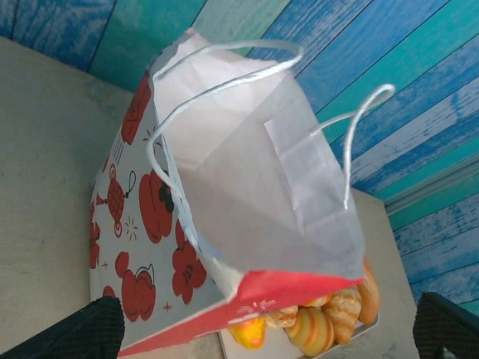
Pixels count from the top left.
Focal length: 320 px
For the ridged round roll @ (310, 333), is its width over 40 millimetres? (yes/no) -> yes
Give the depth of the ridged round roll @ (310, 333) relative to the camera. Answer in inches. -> 18.8 inches or so.
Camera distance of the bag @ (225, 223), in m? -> 0.392 metres.
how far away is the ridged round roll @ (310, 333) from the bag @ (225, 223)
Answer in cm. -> I get 22.2 centimetres.
